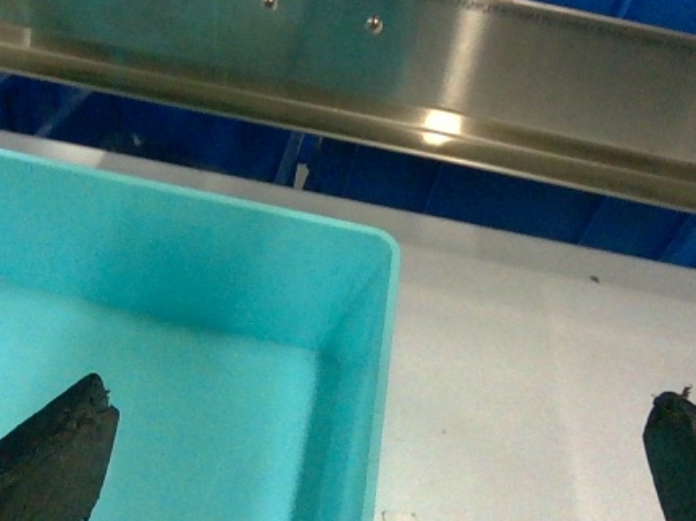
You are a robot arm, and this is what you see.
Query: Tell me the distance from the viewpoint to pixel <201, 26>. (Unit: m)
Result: ~0.352 m
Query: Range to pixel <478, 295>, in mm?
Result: ~424 mm
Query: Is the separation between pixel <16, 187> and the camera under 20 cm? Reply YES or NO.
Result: NO
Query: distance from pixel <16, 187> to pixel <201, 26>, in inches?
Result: ~5.2 in
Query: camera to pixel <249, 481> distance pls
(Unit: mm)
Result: ~313 mm
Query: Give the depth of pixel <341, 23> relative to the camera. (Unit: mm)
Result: ~343 mm
